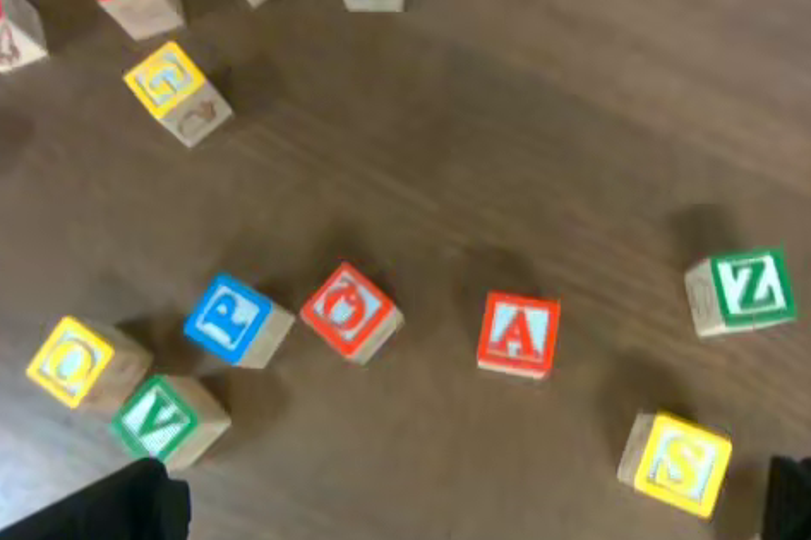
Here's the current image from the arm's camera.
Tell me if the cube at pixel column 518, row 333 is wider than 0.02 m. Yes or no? Yes
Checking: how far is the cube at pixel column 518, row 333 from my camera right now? The camera is 22.8 cm from the cube at pixel column 518, row 333.
